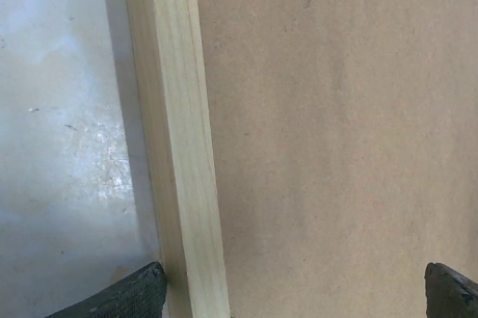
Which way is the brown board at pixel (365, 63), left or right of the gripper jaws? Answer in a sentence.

Horizontally, the brown board at pixel (365, 63) is offset from the gripper to the right.

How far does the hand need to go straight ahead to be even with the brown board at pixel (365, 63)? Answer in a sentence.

The gripper's remaining advance to be level with the brown board at pixel (365, 63) is 10.7 cm.

